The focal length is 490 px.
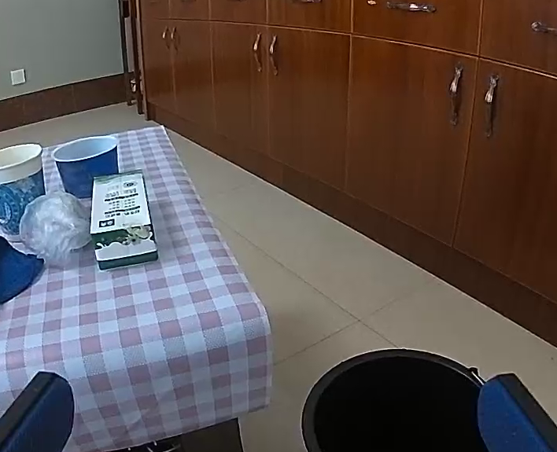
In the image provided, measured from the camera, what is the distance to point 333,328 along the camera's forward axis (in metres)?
1.020

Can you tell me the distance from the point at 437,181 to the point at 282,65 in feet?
2.076

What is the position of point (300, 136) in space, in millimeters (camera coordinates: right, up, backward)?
(69, 277, -1478)

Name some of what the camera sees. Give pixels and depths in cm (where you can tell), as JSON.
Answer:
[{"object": "long wooden sideboard", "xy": [427, 112], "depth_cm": 105.2}, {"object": "clear plastic wad", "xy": [53, 224]}, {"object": "green-white box", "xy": [122, 211], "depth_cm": 41.5}, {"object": "pink checked cloth", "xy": [128, 325], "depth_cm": 33.2}]

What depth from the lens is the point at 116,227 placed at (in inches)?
15.24

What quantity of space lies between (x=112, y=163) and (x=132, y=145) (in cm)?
16.5

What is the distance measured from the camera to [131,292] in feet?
1.211

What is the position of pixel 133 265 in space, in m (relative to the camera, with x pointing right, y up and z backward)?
(-0.125, -0.034, -0.403)

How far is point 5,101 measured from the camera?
245.5 cm

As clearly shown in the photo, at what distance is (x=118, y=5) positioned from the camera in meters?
2.607

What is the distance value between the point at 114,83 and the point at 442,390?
2.769 m

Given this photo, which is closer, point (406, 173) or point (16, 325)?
point (16, 325)

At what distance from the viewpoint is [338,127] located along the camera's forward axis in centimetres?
132.1

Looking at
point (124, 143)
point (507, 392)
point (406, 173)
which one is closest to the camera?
point (507, 392)

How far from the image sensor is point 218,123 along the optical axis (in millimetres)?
1896

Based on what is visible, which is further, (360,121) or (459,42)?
(360,121)

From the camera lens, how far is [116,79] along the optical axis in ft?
9.214

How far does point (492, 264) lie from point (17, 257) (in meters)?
0.956
